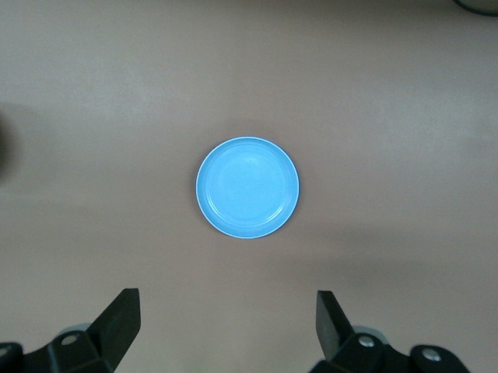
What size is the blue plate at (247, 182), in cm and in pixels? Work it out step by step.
Actual size ≈ 19.8 cm
Edges: (196, 187), (298, 187)
Apparent size = 298 - 196 = 102 px
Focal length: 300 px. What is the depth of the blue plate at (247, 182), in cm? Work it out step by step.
Distance from the camera = focal length * actual size / apparent size = 300 * 19.8 / 102 = 58.2 cm
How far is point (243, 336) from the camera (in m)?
0.641
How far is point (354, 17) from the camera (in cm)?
57.0
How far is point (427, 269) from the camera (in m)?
0.633
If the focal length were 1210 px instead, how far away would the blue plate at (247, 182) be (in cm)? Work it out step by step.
Distance from the camera = focal length * actual size / apparent size = 1210 * 19.8 / 102 = 234.9 cm
